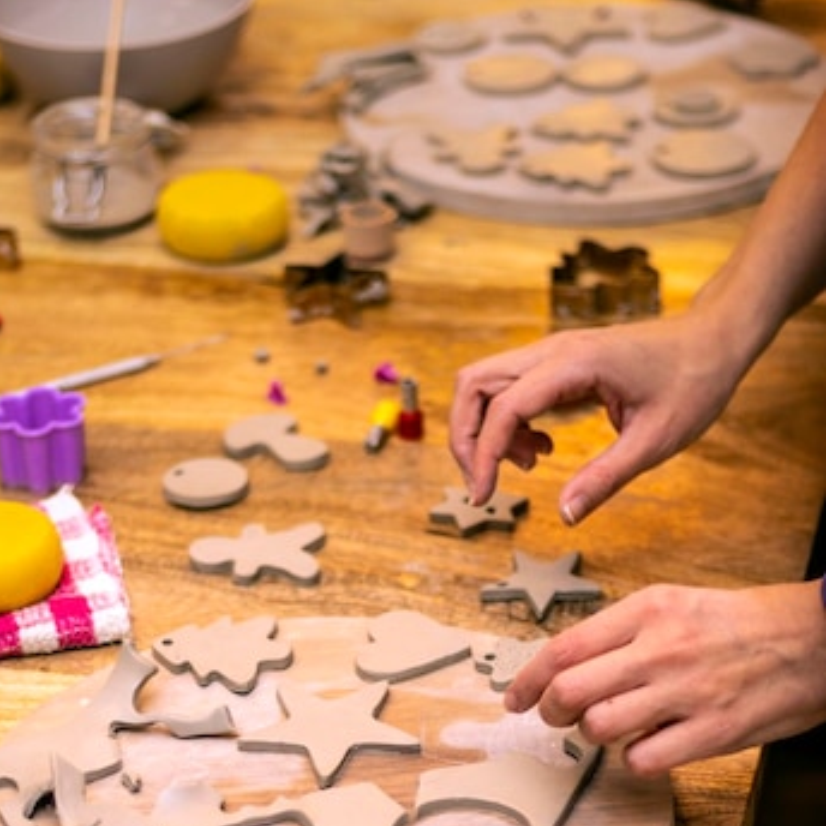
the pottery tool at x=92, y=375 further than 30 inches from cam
Yep
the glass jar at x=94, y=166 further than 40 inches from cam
Yep
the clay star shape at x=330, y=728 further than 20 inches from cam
Yep
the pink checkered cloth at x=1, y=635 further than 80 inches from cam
Nope
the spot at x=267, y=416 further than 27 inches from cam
Yep
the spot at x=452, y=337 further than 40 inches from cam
Yep
